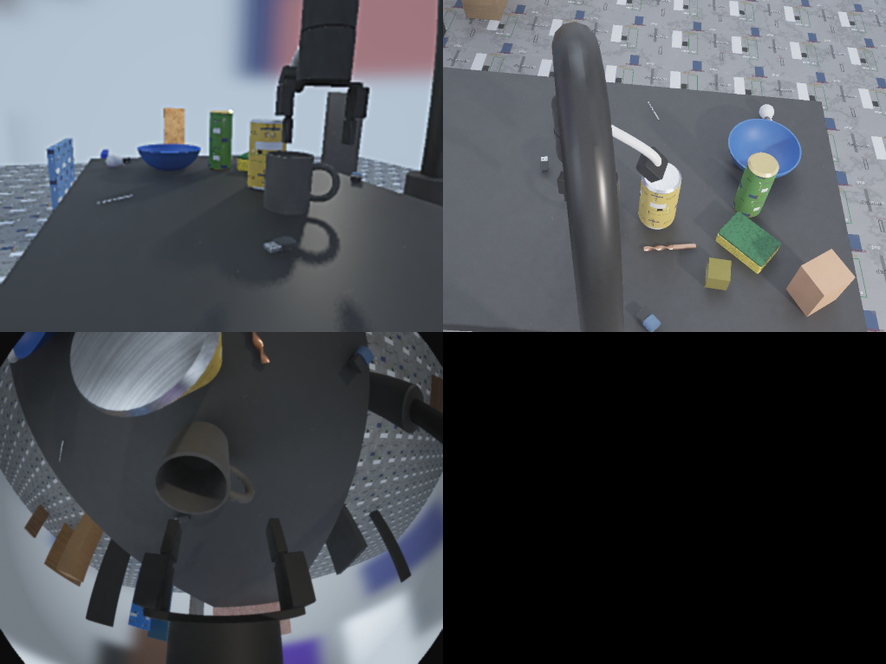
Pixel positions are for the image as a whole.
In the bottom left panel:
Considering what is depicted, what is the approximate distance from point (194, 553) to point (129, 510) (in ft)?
0.617

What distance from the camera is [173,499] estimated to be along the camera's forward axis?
0.151 meters

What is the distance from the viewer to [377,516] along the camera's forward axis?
145.8cm

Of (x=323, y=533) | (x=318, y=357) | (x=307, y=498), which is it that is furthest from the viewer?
(x=323, y=533)

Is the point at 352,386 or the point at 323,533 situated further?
the point at 323,533

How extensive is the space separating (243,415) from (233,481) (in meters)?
0.093

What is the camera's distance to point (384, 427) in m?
0.777

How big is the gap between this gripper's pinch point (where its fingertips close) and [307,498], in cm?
18.3

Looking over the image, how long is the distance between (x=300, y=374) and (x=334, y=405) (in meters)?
0.060

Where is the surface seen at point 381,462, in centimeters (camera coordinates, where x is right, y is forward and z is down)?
(163.3, 102.0, -36.5)

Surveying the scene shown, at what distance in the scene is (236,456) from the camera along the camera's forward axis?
19.5 centimetres

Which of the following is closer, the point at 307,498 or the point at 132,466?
the point at 132,466

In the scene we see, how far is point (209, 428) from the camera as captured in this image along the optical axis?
0.502ft

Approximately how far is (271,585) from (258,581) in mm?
116

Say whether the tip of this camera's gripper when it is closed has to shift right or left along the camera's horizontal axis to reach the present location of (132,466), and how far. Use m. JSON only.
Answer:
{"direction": "left", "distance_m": 0.132}

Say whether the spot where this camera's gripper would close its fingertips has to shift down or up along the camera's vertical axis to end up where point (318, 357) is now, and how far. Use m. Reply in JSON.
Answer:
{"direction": "up", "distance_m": 0.176}

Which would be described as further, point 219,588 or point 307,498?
point 219,588

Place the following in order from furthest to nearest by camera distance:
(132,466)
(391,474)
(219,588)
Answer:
(391,474) > (219,588) > (132,466)

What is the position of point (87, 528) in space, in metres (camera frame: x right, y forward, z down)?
(-1.434, 1.267, 0.322)

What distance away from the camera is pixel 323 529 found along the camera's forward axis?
0.311 meters

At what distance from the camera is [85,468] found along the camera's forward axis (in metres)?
0.199

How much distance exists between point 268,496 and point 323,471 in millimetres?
98

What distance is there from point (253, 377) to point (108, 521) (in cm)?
37.9

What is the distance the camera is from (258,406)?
0.495ft

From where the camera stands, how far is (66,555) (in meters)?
1.035

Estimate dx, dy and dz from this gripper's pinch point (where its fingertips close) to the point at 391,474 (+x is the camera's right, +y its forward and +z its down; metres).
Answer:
(2.000, 0.962, -0.305)

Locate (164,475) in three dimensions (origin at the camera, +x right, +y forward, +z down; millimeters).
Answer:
(-56, 150, -22)
